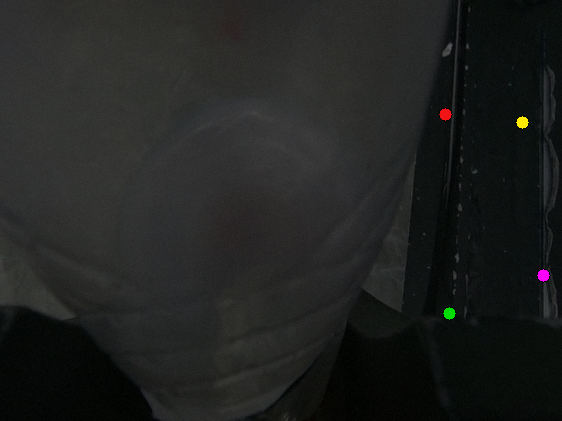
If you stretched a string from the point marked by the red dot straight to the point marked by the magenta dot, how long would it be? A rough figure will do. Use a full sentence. The distance of the point marked by the red dot from the point marked by the magenta dot is about 142 mm.
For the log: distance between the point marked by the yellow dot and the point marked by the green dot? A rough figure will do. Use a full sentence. A string stretched from the point marked by the yellow dot to the point marked by the green dot would measure 164 mm.
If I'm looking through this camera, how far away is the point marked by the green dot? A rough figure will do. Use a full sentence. Along the camera's viewing axis, the point marked by the green dot is 244 mm out.
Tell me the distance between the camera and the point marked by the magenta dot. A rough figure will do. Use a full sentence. The distance from the camera to the point marked by the magenta dot is 243 mm.
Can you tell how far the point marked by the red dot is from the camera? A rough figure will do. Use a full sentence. In camera coordinates, the point marked by the red dot has a depth of 280 mm.
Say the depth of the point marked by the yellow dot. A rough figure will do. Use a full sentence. Relative to the camera, the point marked by the yellow dot sits at a depth of 270 mm.
